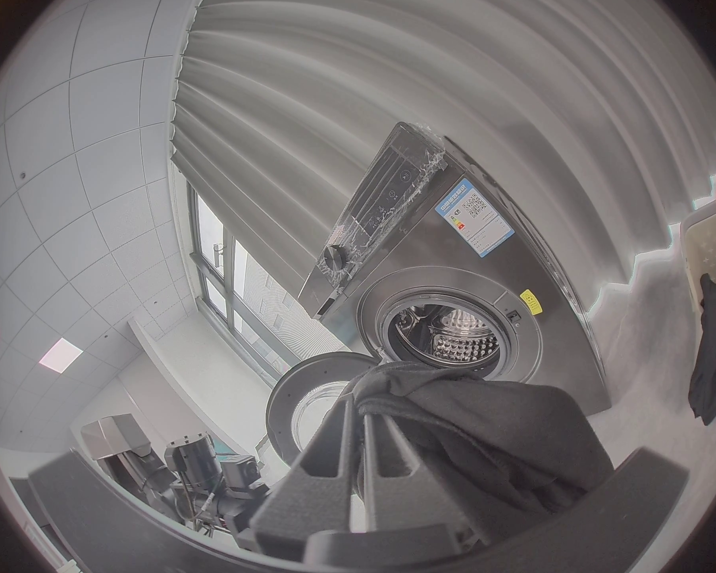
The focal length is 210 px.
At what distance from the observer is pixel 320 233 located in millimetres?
1015

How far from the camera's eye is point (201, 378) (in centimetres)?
288.0

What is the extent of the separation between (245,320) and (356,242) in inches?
105.66

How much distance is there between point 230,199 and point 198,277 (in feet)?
8.883

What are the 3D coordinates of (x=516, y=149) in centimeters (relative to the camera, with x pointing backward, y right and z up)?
(-47.8, 50.4, 43.6)

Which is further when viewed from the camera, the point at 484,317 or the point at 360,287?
the point at 360,287

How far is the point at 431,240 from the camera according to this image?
32.9 centimetres

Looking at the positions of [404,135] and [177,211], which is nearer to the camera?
[404,135]

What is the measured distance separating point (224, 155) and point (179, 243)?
6.469ft

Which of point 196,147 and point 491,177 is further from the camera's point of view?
point 196,147

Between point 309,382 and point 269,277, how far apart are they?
67.16 inches

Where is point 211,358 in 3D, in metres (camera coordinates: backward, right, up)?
(-3.174, -2.696, -1.325)

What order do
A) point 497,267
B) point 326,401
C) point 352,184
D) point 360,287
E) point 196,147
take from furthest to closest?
point 196,147 → point 352,184 → point 326,401 → point 360,287 → point 497,267

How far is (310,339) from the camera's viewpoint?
7.467ft

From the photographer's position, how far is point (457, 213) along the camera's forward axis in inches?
11.13

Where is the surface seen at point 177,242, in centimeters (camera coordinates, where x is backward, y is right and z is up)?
(-217.5, -241.3, 59.9)

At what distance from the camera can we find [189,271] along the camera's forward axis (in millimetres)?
2746

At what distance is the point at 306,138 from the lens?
0.816 m

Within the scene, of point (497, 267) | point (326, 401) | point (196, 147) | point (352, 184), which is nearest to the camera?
point (497, 267)

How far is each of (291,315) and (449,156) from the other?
7.130 feet

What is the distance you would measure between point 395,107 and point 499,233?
0.608 meters

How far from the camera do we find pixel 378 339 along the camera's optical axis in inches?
22.65

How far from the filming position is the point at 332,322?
63.2 centimetres
